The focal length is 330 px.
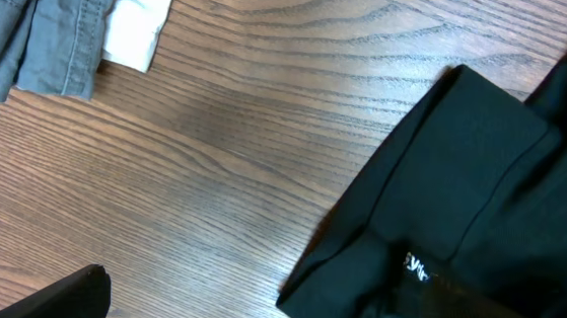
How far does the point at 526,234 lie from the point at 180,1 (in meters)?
0.267

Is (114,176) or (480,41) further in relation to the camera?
(114,176)

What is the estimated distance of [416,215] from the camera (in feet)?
0.716

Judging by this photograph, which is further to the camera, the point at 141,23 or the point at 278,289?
the point at 278,289

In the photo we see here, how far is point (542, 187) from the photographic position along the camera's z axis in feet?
0.664

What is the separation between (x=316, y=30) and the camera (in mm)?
204

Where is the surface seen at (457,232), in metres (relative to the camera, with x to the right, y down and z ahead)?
(0.113, 0.048, 0.217)

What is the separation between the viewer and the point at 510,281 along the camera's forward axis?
0.741ft

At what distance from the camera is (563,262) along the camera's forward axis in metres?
0.220

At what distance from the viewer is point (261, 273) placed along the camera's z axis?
0.245 meters

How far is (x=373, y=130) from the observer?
0.704 ft

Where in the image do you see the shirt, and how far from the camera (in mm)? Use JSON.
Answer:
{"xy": [470, 218], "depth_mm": 215}

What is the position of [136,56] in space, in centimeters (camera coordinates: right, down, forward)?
(-9.3, -6.5, 20.5)

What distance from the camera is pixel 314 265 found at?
0.233 m

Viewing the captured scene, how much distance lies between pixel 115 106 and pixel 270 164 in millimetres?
115

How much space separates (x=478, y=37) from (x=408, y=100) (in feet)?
0.168

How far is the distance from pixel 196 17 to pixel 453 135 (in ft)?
0.575
